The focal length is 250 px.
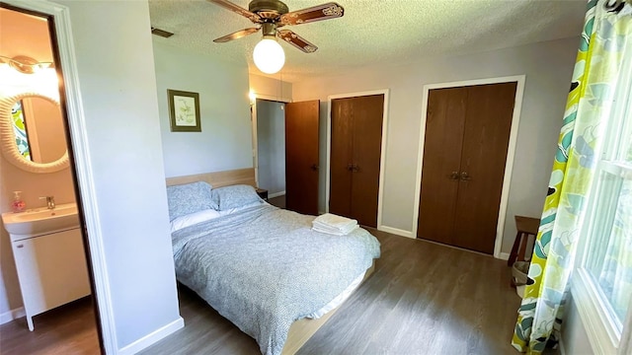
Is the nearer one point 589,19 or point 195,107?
point 589,19

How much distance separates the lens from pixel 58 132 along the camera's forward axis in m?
2.18

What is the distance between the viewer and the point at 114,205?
148 centimetres

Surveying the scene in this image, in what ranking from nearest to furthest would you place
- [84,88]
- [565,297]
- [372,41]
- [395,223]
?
[84,88]
[565,297]
[372,41]
[395,223]

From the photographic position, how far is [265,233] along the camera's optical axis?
2342 millimetres

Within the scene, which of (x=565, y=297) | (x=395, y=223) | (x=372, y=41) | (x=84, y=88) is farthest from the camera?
(x=395, y=223)

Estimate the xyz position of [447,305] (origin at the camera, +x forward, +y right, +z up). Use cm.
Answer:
(218, 114, -111)

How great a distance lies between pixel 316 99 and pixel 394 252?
270 centimetres

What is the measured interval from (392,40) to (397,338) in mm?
2669

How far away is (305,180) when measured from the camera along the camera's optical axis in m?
4.45

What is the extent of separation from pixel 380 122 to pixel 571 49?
2.00 m

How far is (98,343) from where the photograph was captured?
1770 mm

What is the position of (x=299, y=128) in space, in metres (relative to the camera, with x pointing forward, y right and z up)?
(4.34, -0.28, 0.84)

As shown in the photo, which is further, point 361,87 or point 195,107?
point 361,87

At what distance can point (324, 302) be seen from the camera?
1.76 m

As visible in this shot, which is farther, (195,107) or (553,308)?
(195,107)

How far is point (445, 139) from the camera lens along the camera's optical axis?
10.5 ft

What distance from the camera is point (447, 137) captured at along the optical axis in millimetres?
3174

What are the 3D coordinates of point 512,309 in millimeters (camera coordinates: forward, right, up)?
(2121, 1652, -1111)

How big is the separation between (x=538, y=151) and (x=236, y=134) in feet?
11.6

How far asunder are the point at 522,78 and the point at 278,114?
4277 mm

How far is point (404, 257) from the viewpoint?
3.02 meters

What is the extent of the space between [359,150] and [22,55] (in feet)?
11.7
